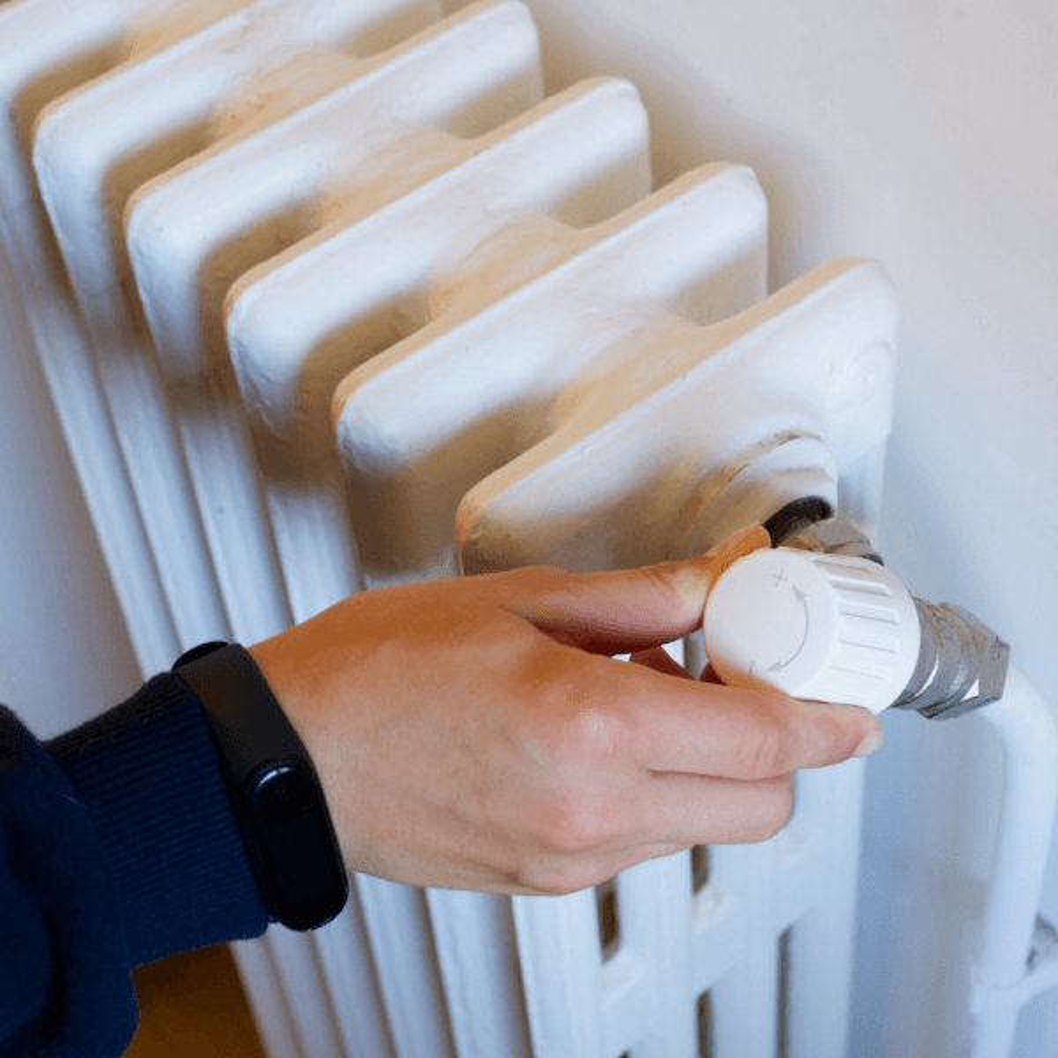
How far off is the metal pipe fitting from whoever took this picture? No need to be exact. 52 cm
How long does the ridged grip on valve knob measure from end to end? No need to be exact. 5 cm
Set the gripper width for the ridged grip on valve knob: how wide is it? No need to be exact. 4 cm
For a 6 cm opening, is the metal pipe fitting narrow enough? yes
